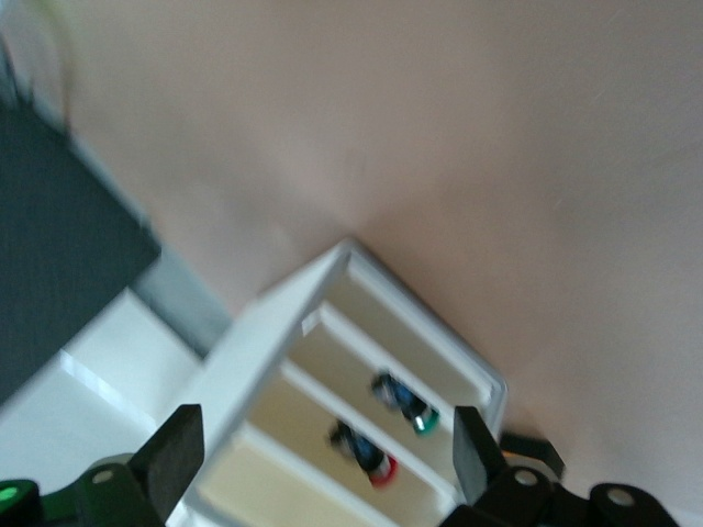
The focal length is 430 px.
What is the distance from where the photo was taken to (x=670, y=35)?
0.217 metres

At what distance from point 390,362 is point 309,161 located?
221 millimetres

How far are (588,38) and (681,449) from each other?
455mm

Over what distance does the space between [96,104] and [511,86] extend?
0.521 meters

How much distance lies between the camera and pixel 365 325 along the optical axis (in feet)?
1.513

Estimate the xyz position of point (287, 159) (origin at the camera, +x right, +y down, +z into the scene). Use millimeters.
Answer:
(-70, -112, 437)

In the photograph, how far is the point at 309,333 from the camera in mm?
421

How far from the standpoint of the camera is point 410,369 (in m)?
0.477

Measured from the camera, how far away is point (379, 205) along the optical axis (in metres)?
0.419

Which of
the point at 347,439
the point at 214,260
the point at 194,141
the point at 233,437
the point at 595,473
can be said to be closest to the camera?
the point at 233,437

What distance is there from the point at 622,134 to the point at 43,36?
1.996 feet

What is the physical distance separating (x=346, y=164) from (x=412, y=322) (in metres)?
0.204

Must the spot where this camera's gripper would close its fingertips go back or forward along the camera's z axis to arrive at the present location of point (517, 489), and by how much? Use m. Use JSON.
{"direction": "back", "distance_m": 0.065}

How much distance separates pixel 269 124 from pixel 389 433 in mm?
339

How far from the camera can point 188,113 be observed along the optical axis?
1.523 ft

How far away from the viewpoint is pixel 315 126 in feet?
1.263

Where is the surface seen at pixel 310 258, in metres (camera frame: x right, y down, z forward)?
(-0.058, -0.013, 0.556)

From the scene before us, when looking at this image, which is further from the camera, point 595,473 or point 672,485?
point 595,473

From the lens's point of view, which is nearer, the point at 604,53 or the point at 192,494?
the point at 604,53

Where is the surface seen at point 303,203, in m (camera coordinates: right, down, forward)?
(-0.058, -0.073, 0.479)

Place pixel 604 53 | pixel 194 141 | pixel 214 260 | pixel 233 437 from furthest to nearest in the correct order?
pixel 214 260, pixel 194 141, pixel 233 437, pixel 604 53

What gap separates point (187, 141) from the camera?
503mm

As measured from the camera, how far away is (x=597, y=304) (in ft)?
1.215

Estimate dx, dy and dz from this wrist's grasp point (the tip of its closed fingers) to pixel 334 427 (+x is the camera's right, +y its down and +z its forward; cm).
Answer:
(-1.1, 10.2, 27.4)

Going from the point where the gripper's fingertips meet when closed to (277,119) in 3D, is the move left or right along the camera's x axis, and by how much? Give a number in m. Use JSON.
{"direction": "left", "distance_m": 0.063}

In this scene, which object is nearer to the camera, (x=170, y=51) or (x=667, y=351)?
(x=667, y=351)

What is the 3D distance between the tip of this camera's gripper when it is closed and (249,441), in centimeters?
23.7
